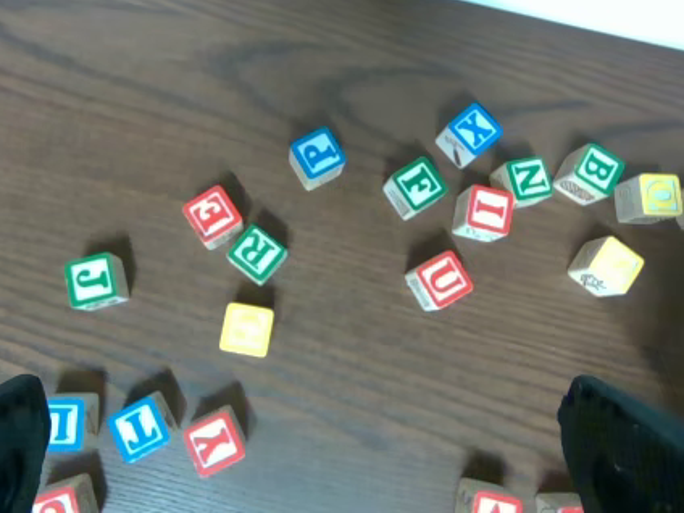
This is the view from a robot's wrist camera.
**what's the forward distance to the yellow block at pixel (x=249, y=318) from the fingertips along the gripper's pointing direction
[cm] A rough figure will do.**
The axial distance from the jaws to the yellow block at pixel (x=249, y=318) is 20 cm.

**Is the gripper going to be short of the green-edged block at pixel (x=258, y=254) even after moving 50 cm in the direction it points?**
nope

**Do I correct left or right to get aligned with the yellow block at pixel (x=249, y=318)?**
The side of the gripper that the yellow block at pixel (x=249, y=318) is on is the left.

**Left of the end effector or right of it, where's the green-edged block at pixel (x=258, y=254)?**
The lateral correction needed for the green-edged block at pixel (x=258, y=254) is to the left.

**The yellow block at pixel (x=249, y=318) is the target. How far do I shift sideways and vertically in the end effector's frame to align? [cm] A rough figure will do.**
Aligning the claw with the yellow block at pixel (x=249, y=318) in the tool frame takes 3 cm to the left and 13 cm down.

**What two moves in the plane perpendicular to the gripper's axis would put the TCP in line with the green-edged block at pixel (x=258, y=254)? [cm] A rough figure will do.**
To line the gripper up with the green-edged block at pixel (x=258, y=254) in its own frame, it should move 3 cm to the left and 10 cm down.

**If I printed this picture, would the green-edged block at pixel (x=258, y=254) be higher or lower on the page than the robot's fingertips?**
In the picture, the green-edged block at pixel (x=258, y=254) appears higher than the robot's fingertips.

